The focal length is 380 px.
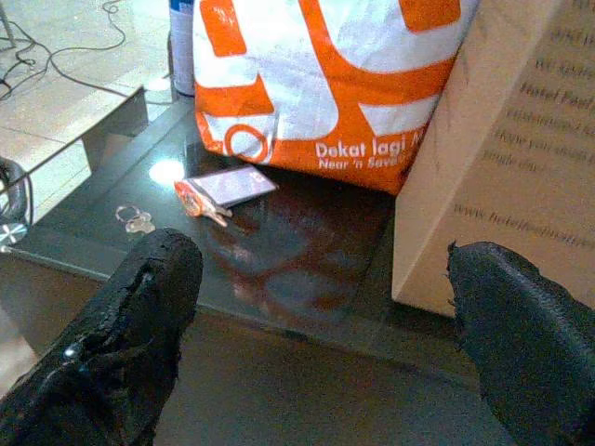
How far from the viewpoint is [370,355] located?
1.074 feet

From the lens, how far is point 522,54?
0.208 m

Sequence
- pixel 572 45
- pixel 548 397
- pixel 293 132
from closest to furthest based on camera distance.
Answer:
pixel 548 397 < pixel 572 45 < pixel 293 132

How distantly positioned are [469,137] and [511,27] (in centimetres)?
7.0

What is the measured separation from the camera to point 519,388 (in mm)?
73

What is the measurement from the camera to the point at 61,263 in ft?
1.164

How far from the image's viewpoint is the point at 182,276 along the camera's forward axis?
8.6 centimetres

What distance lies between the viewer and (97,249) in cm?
37.0

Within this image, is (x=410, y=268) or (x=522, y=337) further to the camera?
(x=410, y=268)

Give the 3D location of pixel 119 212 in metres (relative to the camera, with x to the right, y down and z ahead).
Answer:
(-0.193, -0.006, 0.409)

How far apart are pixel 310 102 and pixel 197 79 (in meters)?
0.149

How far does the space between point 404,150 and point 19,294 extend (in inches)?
17.88

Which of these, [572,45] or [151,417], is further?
[572,45]

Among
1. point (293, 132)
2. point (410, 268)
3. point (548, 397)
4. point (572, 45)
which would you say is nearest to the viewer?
point (548, 397)

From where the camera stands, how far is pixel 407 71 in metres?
0.365

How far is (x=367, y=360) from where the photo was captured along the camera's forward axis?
329mm

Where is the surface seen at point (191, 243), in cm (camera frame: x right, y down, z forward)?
(-2.7, 0.7, 9.6)

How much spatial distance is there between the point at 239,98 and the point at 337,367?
0.996ft

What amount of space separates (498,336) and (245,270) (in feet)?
1.011

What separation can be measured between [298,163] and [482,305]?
383 millimetres

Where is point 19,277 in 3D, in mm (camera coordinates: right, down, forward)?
(-282, 61, 379)

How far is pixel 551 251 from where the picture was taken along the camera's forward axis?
0.845ft

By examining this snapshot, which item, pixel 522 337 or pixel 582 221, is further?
pixel 582 221
